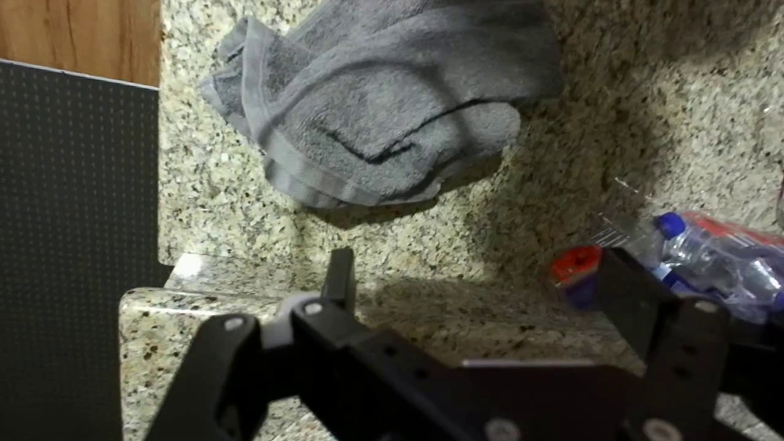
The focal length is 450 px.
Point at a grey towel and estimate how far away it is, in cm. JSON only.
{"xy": [374, 112], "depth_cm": 33.4}
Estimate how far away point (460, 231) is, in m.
0.558
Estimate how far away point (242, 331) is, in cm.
10.4
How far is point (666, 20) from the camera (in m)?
0.484
